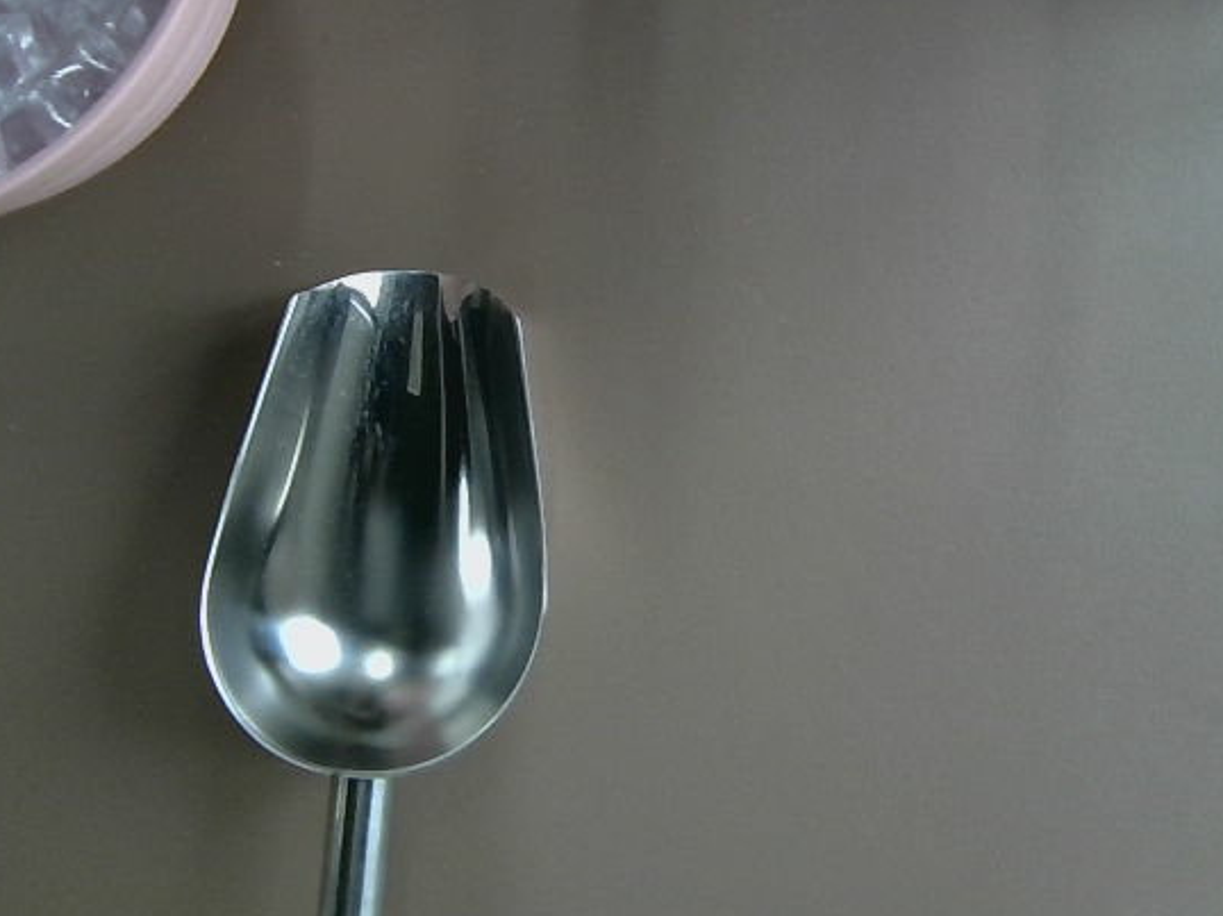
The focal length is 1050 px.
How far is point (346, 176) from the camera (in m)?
0.336
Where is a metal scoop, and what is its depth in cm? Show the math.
Location: (376, 571)
Opposite edges: (203, 597), (544, 597)
Span in pixels = 544 - 203 = 341 px
Actual span ≈ 9.7 cm
Depth = focal length · actual span / span in pixels = 1050 · 9.7 / 341 = 29.9 cm
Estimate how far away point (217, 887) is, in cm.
34.1
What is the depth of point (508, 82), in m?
0.336
